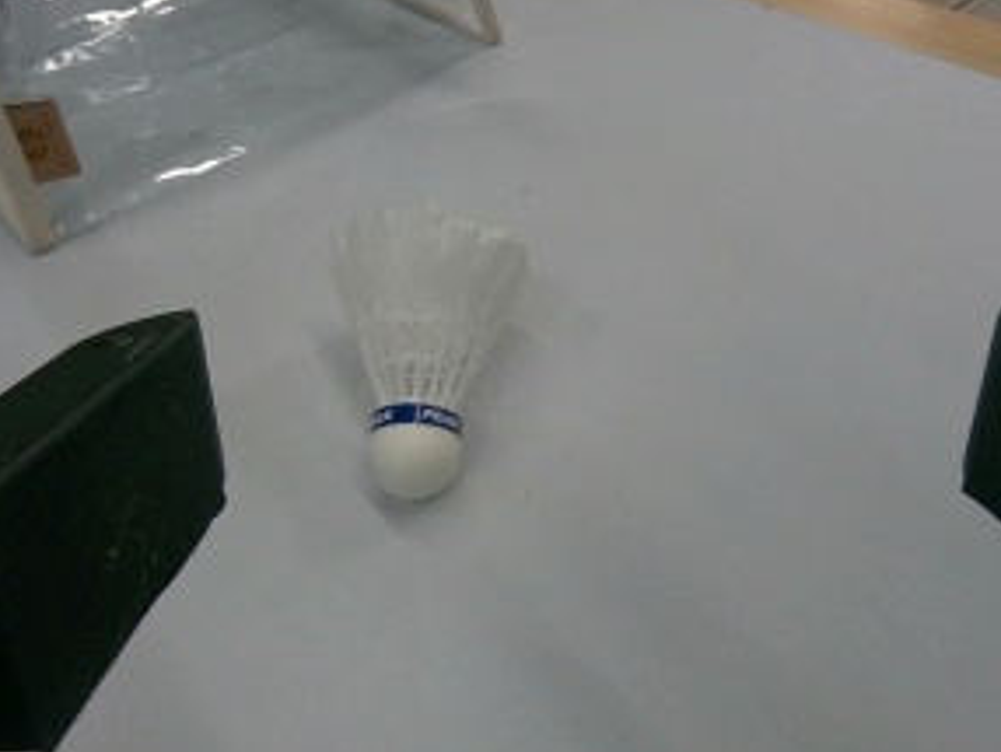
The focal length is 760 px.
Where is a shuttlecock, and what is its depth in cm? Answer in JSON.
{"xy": [418, 351], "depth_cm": 22.0}
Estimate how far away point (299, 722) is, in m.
0.182
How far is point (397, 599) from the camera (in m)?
0.201
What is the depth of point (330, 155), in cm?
34.7
